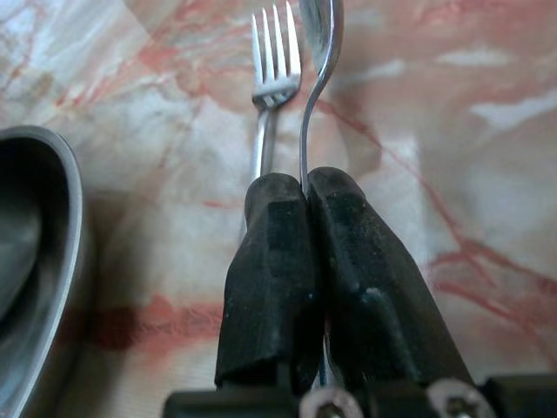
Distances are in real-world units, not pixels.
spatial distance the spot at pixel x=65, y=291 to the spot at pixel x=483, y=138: 5.5 in
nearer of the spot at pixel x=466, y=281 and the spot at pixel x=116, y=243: the spot at pixel x=466, y=281
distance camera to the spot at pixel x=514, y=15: 5.1 in
